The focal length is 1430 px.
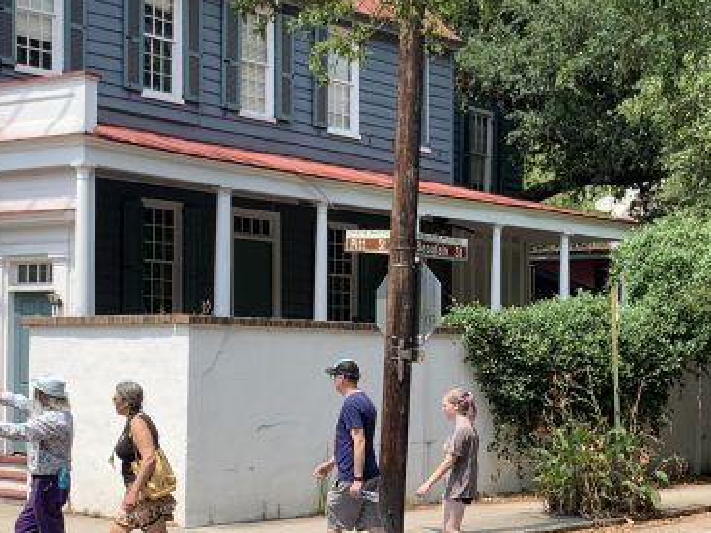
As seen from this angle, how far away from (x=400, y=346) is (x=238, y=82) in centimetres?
920

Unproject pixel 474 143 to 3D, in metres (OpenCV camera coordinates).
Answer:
(2.57, -2.63, 30.96)

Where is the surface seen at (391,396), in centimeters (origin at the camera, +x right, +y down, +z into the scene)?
(38, 138, 1512)

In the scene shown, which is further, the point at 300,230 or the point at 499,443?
the point at 300,230

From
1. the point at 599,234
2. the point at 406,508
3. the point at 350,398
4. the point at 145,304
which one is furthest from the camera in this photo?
the point at 599,234

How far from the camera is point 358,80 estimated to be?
25406mm

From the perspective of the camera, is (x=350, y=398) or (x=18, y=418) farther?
(x=18, y=418)

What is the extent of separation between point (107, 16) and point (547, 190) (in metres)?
14.8

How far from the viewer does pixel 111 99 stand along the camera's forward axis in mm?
21524

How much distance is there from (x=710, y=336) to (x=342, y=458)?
39.9ft

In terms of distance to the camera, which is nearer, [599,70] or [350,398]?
[350,398]

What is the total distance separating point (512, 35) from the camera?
3178cm

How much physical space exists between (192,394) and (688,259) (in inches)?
408

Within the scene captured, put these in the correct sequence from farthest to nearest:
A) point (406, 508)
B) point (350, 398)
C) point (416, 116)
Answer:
point (406, 508) > point (416, 116) > point (350, 398)

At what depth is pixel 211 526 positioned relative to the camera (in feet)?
52.7

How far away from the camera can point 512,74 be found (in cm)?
3117

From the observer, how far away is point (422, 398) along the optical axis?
61.9 ft

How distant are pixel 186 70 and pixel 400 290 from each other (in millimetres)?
8658

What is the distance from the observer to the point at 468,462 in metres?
12.1

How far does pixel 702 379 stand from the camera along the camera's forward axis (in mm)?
23829

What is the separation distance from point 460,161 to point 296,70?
22.9ft

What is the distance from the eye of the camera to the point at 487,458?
19918 mm

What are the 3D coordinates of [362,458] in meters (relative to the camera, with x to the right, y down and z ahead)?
(0.05, 1.49, 11.07)
